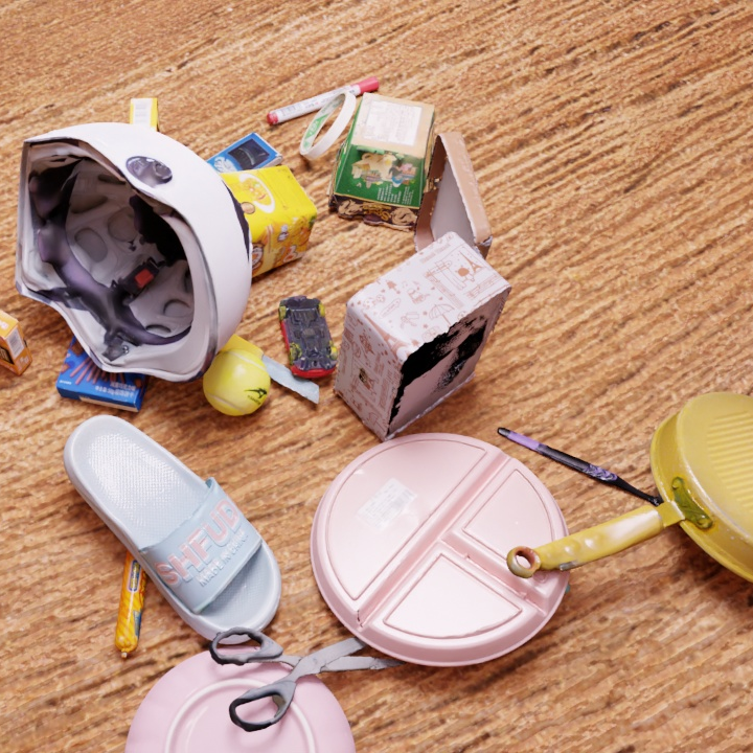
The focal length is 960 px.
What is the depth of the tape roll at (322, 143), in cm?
108.9
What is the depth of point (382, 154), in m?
1.00
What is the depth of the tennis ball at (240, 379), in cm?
93.4
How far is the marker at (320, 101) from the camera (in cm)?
115.0
